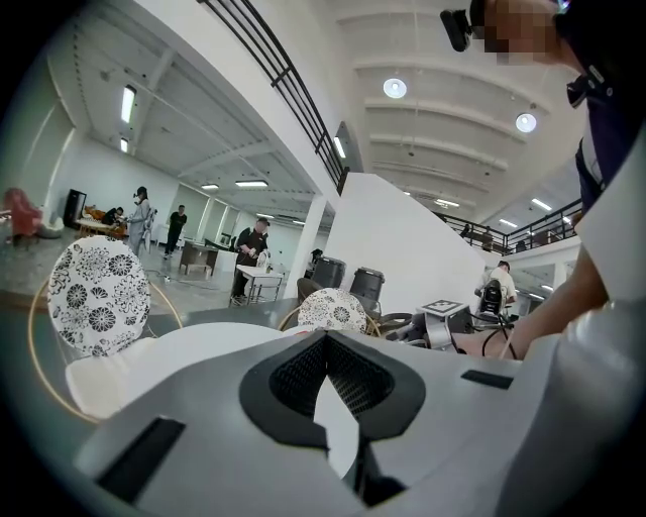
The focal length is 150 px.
Input: does the spot at (x=252, y=142) sit closer to the lens than the spot at (x=387, y=143) does
Yes or no?
Output: Yes.
Input: does the spot at (x=275, y=314) sit closer to the lens than the spot at (x=280, y=184) does
Yes or no?
Output: Yes.
Input: does the spot at (x=426, y=270) sit closer to the lens than the spot at (x=245, y=129) does
Yes or no?
Output: No.
